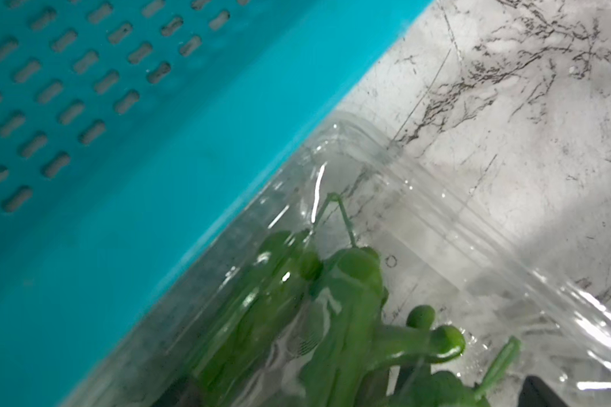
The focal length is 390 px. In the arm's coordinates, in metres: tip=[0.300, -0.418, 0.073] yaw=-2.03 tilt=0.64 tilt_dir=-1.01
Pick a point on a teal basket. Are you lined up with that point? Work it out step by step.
Teal basket: at (24, 65)
Where the gripper would land if it went straight down: (294, 326)
Offset right in the image ≈ -0.087 m
Offset up in the image ≈ 0.086 m
Image right, in the arm's axes = (cos(yaw), sin(yaw)) = (cos(-2.03), sin(-2.03)) = (-0.443, -0.896)
Image up, in the arm's axes = (-sin(yaw), cos(yaw)) = (0.896, -0.443)
Move = offset right × image right + offset up × image up = -0.087 × (-0.443, -0.896) + 0.086 × (0.896, -0.443) = (0.116, 0.040) m
New position = tip + move = (0.300, -0.418) + (0.116, 0.040) = (0.416, -0.378) m
Length of the move = √(0.116² + 0.040²) = 0.123 m
Lined up (within 0.02 m)? 0.123 ≥ 0.02, so no
